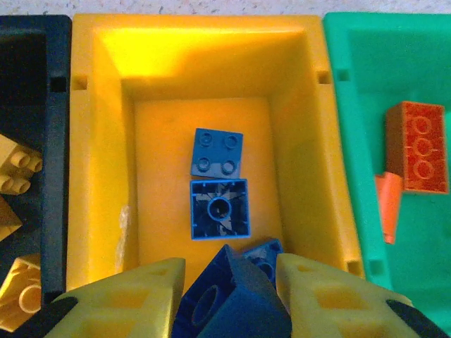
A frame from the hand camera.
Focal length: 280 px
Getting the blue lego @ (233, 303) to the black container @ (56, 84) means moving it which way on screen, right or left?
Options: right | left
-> left
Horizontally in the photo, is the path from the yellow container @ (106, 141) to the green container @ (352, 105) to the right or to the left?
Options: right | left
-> right
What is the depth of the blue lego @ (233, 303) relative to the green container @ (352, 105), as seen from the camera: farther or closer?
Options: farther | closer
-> closer
